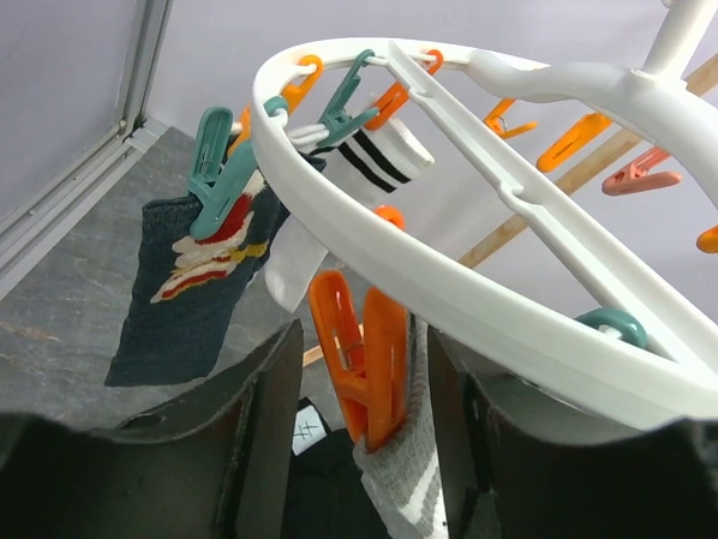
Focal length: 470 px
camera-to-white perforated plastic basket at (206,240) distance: Not in frame.
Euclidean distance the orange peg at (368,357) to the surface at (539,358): 55 mm.
